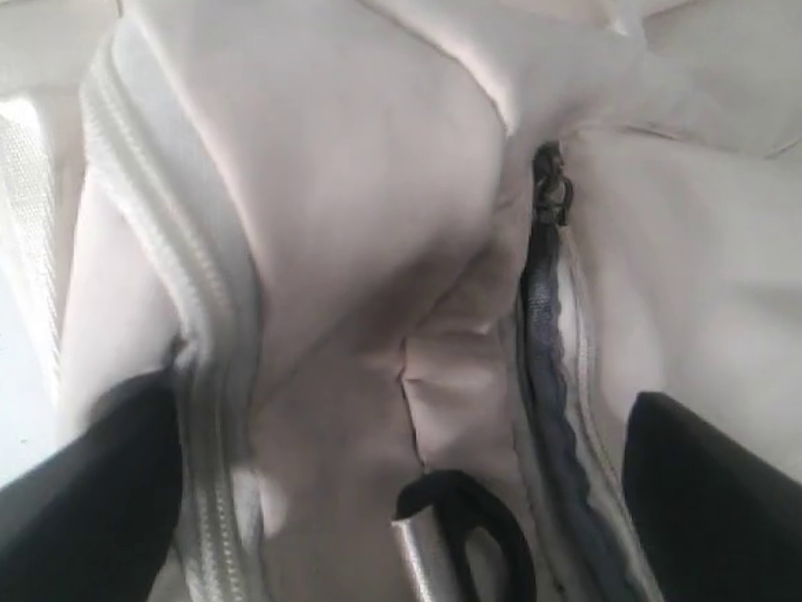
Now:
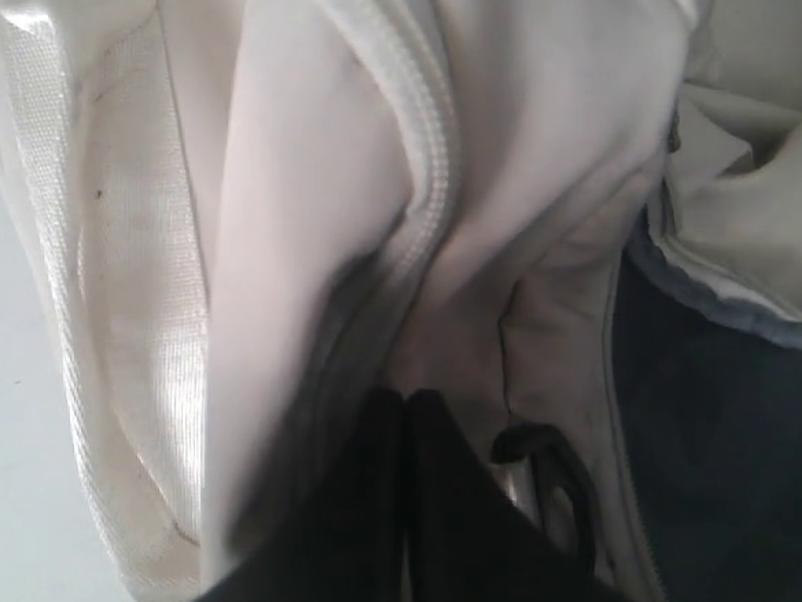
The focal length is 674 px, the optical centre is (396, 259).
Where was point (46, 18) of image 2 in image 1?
[30, 108]
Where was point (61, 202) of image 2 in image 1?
[49, 270]
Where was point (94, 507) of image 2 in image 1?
hidden
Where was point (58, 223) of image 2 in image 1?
[48, 289]
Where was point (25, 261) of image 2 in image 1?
[25, 323]
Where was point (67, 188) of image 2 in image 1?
[55, 257]
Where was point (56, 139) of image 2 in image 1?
[43, 214]
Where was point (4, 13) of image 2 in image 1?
out of view
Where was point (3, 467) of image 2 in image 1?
hidden
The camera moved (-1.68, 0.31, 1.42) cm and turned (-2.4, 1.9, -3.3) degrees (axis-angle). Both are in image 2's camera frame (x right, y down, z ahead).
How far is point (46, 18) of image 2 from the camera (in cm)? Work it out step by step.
Match in image 1: (30, 108)
Lens distortion: small
With the camera's turn undone = (30, 108) rotated by (2.4, -1.9, 3.3) degrees = (7, 53)
Shift in x = 7 − 46 = -39 px
Pixels from centre = 7 − 396 = -389 px
Depth = (focal length × move right − pixels from centre × move ahead) / shift = (674 × (-1.68) − (-389) × 1.42) / (-39) = (-1132.32 − (-552.38)) / (-39) = -579.94 / (-39) = 14.9 cm
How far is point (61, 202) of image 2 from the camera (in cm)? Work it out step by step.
Match in image 1: (49, 270)
Lens distortion: small
With the camera's turn undone = (49, 270) rotated by (2.4, -1.9, 3.3) degrees = (21, 221)
Shift in x = 21 − 61 = -40 px
Pixels from centre = 21 − 396 = -375 px
Depth = (focal length × move right − pixels from centre × move ahead) / shift = (674 × (-1.68) − (-375) × 1.42) / (-40) = (-1132.32 − (-532.5)) / (-40) = -599.82 / (-40) = 15.0 cm
